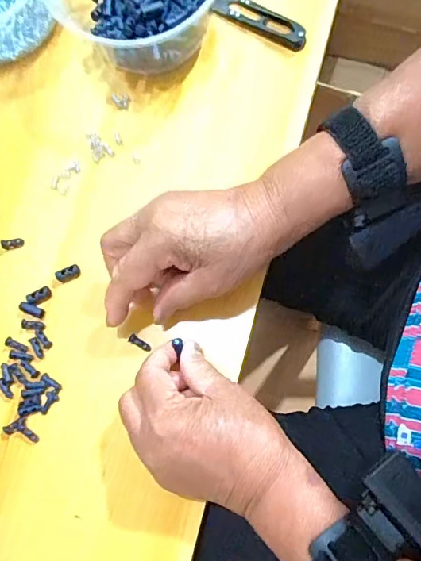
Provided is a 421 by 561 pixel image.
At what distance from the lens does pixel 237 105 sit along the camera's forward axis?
399 mm

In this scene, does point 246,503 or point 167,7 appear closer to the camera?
point 246,503

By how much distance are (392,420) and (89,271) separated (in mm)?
253

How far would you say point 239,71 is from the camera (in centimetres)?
40.1

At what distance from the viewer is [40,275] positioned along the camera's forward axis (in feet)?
1.240

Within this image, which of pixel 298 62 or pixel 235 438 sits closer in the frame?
pixel 235 438

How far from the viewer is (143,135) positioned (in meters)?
0.401

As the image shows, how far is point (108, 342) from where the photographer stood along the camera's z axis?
357 mm

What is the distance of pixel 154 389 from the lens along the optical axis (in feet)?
0.948

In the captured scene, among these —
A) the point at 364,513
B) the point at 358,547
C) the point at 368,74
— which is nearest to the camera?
the point at 358,547

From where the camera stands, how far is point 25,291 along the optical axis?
0.375 metres

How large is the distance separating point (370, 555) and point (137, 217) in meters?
0.253

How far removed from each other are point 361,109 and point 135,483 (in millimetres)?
292

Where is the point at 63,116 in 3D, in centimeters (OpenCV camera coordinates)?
(-11.9, -13.0, 41.8)

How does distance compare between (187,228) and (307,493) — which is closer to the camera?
(307,493)

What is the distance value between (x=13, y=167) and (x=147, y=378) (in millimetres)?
221

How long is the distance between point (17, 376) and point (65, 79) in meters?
0.248

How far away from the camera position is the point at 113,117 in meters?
0.410

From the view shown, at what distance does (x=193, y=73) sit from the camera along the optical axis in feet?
1.315

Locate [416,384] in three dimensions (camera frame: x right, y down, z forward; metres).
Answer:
(0.129, 0.065, 0.272)

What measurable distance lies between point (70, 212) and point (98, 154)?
53 mm

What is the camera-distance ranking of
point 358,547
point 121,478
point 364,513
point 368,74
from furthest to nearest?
point 368,74, point 121,478, point 364,513, point 358,547

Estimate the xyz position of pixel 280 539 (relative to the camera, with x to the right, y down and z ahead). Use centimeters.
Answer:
(4.0, 15.2, 24.7)
